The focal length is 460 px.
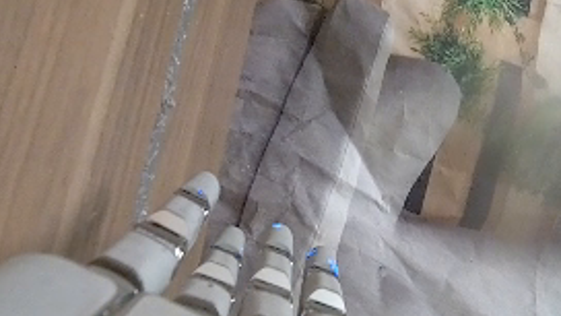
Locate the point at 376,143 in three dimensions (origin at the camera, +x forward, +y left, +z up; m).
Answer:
(0.557, -0.117, 0.014)

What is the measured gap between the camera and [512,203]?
0.529 meters

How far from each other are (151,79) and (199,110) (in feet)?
0.391

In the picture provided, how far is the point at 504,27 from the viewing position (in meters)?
0.571

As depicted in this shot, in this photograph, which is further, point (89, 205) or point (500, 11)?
point (500, 11)

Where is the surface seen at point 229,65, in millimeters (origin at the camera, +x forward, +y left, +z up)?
(465, 48, 81)

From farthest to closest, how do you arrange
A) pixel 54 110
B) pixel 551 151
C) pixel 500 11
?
pixel 500 11
pixel 551 151
pixel 54 110

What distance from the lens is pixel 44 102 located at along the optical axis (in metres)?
0.148

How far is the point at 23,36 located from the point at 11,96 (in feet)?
0.050

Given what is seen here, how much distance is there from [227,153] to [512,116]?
33.2cm

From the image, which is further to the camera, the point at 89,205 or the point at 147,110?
the point at 147,110

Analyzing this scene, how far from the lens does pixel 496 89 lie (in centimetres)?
53.9

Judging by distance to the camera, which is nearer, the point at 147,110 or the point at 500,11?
the point at 147,110

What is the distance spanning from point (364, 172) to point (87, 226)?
40.5 centimetres

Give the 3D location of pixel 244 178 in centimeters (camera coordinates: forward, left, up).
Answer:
(52.3, 3.9, -2.4)

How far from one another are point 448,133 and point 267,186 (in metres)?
0.221

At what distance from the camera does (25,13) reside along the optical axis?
5.23 inches

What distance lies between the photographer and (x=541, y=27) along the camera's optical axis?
0.576 m

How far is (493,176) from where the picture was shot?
1.744ft

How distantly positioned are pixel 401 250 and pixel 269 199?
0.526ft

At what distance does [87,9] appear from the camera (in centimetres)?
16.7

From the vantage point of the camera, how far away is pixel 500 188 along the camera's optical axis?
0.531 m

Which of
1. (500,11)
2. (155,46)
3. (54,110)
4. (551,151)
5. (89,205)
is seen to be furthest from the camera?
(500,11)
